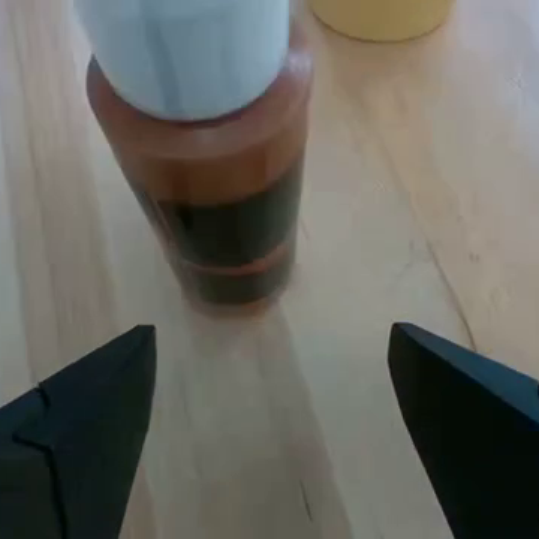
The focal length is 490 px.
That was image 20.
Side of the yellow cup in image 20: right.
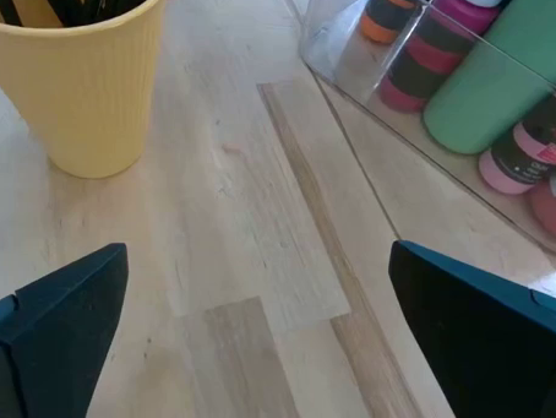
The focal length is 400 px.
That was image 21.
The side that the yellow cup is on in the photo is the left.
